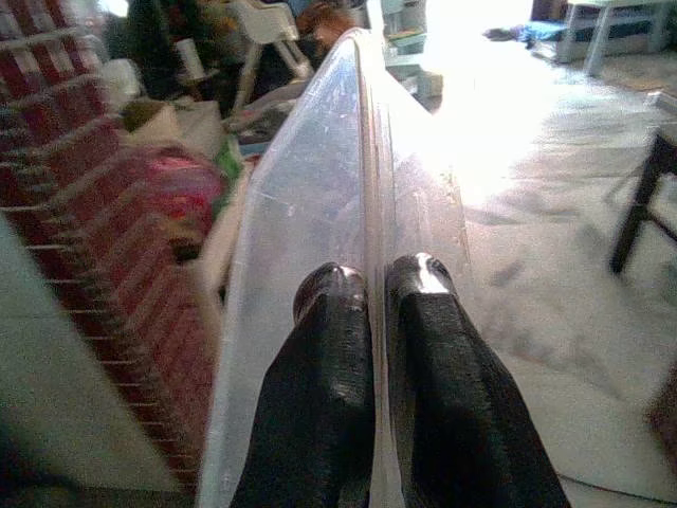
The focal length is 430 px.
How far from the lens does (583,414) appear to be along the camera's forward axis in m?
0.857

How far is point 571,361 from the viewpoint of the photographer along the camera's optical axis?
37.05 inches

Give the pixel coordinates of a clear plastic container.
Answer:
(318, 191)

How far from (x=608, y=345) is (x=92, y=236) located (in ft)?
3.374

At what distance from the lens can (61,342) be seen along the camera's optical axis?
0.563 meters

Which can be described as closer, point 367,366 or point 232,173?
point 367,366

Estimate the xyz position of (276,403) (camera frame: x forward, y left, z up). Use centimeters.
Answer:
(6.4, 0.9, -2.3)

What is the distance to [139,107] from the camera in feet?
3.321

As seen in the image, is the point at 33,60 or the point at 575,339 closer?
the point at 33,60

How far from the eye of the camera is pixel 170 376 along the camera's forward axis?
26.03 inches

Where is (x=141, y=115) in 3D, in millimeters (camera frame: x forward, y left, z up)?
(1011, 462, 311)

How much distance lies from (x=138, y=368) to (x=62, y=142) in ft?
0.987

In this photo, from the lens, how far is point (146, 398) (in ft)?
2.026

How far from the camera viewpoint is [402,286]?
8.1 centimetres

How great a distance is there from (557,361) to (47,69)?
1.023m

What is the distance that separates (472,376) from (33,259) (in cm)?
55.0

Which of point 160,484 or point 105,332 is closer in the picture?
point 105,332

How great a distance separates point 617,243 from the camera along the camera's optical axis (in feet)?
3.651
